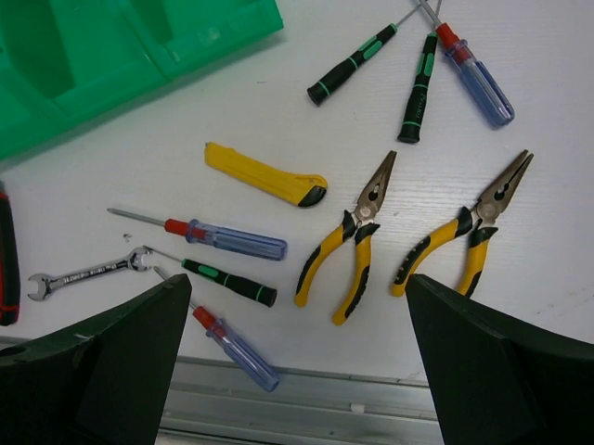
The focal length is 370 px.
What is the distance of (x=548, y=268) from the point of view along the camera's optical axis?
0.994 ft

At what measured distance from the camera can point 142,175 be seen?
0.372 m

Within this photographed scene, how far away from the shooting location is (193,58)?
13.07 inches

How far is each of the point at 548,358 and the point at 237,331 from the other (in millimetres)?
314

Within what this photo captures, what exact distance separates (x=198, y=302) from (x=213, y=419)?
0.376 feet

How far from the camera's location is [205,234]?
0.342m

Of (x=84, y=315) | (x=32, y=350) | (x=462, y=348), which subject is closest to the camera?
(x=32, y=350)

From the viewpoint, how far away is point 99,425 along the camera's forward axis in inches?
3.27

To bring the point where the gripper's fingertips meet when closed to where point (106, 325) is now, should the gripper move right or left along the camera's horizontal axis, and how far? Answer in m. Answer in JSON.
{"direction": "left", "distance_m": 0.047}

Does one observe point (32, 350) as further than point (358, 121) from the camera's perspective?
No

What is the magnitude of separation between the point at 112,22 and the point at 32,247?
0.256m

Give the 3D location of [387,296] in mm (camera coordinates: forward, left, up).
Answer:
(326, -77, -64)

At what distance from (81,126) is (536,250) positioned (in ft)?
1.506

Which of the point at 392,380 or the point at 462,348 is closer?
the point at 462,348

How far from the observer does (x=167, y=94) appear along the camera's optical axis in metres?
0.370

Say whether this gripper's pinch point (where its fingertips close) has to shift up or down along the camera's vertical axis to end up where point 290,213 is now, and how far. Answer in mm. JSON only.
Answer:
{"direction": "up", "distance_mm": 34}

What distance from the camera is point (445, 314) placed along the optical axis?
0.110 meters

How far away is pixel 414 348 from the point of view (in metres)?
0.320

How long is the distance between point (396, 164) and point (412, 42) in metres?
0.113

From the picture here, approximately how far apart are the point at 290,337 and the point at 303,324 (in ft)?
0.062

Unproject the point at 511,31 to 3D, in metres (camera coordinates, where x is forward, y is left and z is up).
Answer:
(0.316, -0.184, 0.169)

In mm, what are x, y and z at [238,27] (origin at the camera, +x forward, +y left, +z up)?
(321, 55, 175)

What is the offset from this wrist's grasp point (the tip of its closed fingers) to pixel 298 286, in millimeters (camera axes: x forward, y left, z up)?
(183, 1, -33)

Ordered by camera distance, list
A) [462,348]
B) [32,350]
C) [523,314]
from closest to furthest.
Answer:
[32,350]
[462,348]
[523,314]

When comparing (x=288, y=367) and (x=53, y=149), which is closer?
(x=288, y=367)

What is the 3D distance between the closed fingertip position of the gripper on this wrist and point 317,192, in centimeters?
18.8

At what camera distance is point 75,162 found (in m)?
0.385
